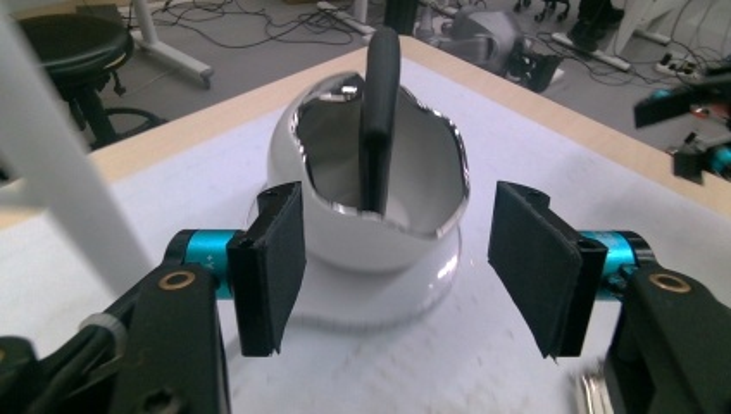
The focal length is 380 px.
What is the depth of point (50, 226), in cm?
27.3
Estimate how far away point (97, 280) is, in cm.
24.9
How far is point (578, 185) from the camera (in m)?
0.376
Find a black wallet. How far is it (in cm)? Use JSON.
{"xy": [376, 130], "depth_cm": 16.9}
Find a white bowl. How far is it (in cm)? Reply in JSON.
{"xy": [380, 233], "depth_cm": 20.1}
